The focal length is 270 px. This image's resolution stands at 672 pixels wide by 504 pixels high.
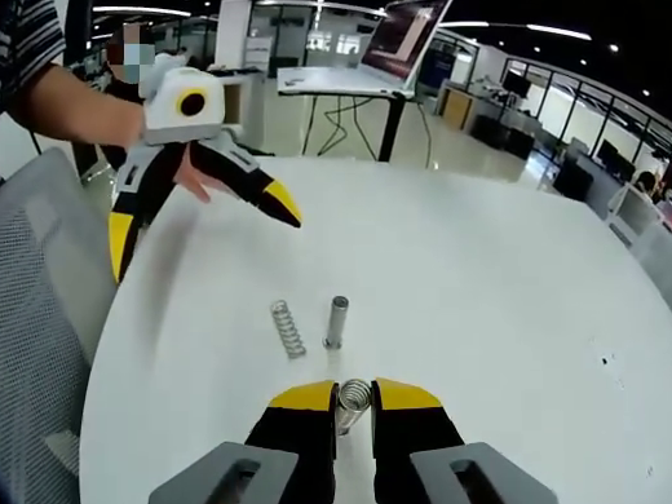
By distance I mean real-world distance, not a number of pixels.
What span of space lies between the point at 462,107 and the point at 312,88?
4.83 m

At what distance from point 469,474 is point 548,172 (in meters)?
5.26

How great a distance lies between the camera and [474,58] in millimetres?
3884

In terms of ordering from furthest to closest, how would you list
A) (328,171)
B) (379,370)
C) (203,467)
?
1. (328,171)
2. (379,370)
3. (203,467)

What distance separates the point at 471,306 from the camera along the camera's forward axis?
268 mm

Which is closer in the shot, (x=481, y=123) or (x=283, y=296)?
(x=283, y=296)

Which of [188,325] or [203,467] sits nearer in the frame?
[203,467]

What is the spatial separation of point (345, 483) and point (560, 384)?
0.796 ft

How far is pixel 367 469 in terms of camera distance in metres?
0.14

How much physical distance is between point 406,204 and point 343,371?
11.45 inches

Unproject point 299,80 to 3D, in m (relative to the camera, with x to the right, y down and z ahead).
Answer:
(-0.076, -0.345, 0.471)

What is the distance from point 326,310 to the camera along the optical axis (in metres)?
0.25

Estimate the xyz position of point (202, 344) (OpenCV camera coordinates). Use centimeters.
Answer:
(-11.4, 7.7, 20.2)

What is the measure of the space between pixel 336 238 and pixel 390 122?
1.821 ft

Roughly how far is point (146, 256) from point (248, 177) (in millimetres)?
165

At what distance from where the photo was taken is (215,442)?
14.3 cm

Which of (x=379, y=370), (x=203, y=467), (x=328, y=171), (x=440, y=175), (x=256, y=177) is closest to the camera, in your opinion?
(x=203, y=467)

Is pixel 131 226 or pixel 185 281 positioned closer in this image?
pixel 131 226

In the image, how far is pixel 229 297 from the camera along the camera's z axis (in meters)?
0.24

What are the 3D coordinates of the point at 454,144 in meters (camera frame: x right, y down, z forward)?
(1.733, -1.619, 3.568)

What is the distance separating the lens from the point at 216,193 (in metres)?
0.38

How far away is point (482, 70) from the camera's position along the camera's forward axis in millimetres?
3963

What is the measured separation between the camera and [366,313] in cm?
24.9
